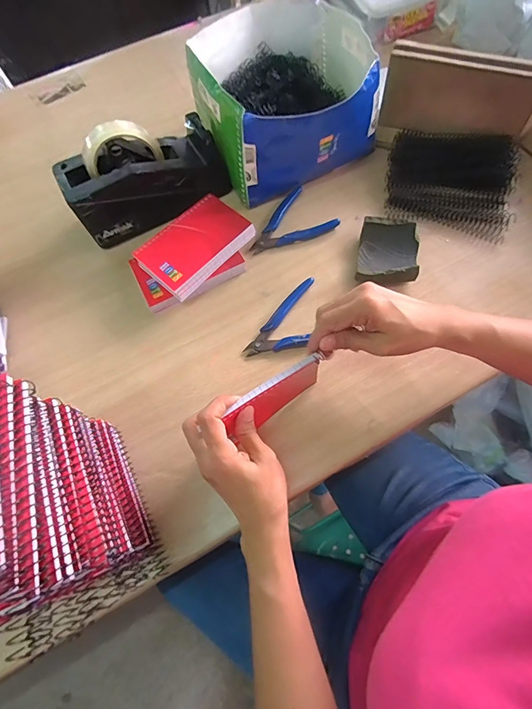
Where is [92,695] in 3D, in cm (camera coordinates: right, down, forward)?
(-48.0, 94.7, 113.0)

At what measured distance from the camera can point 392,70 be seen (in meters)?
0.505

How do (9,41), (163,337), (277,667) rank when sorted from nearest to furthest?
(277,667)
(163,337)
(9,41)

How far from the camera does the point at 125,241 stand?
0.535 meters

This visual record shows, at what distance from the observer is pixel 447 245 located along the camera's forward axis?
1.628 feet

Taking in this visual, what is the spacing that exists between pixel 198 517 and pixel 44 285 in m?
0.368

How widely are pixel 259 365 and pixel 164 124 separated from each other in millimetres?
488

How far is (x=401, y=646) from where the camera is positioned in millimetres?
224

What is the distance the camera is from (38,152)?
615 millimetres

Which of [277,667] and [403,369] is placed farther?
[403,369]

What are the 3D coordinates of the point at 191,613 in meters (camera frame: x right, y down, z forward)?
(-0.111, 0.391, 0.603)

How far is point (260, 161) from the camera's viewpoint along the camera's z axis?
1.563ft

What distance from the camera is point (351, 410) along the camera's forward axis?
1.395ft

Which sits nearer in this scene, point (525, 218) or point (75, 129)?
point (525, 218)

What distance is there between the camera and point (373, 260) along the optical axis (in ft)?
1.572

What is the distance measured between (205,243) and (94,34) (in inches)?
94.42

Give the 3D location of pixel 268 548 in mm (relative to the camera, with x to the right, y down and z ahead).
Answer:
(2, 164, 333)

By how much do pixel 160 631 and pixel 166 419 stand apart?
1068 millimetres

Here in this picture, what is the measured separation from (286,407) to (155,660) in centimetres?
113.5

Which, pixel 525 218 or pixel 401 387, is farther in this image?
pixel 525 218

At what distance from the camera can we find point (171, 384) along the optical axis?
0.452 m

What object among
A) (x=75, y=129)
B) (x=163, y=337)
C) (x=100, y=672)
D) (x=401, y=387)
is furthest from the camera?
(x=100, y=672)

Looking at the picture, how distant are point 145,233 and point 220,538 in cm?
40.1
